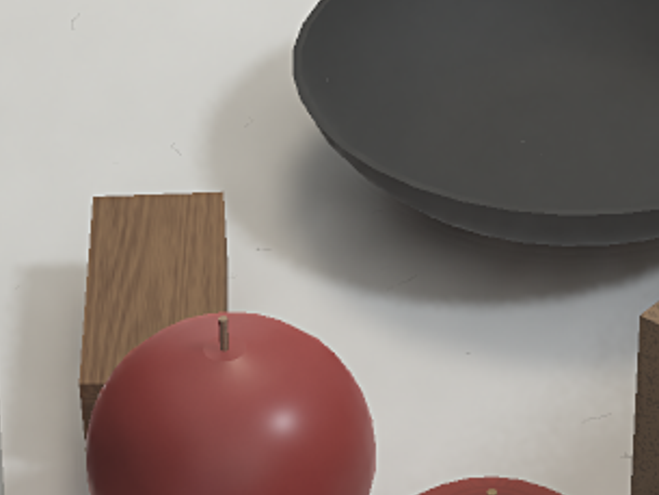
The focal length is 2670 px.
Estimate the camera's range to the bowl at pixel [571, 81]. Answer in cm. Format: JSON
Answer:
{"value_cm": 97.4}
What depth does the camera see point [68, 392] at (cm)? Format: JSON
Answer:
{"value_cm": 84.0}
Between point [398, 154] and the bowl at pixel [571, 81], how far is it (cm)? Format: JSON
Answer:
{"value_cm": 8.3}
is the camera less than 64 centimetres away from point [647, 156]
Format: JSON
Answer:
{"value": false}
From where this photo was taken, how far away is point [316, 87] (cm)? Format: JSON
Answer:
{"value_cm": 92.1}
